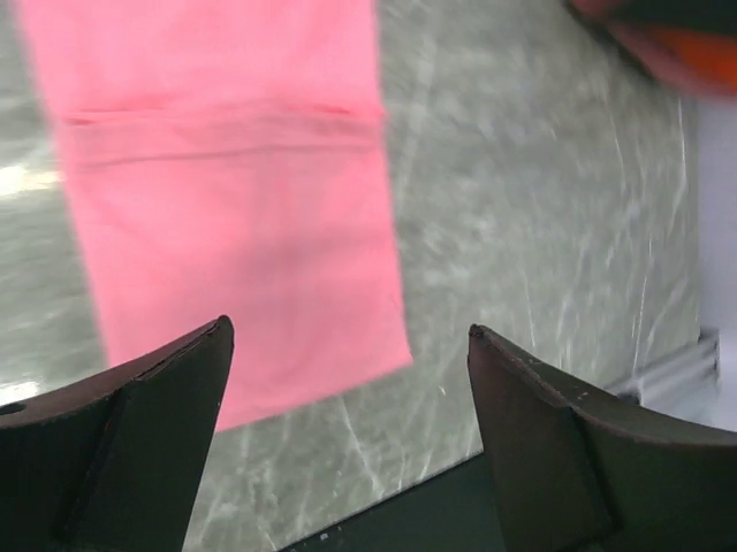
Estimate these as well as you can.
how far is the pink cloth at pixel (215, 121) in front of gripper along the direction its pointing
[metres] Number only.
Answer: 0.176
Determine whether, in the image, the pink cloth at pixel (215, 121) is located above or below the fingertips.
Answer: above
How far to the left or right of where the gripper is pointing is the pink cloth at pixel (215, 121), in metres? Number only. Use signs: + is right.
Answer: -0.092
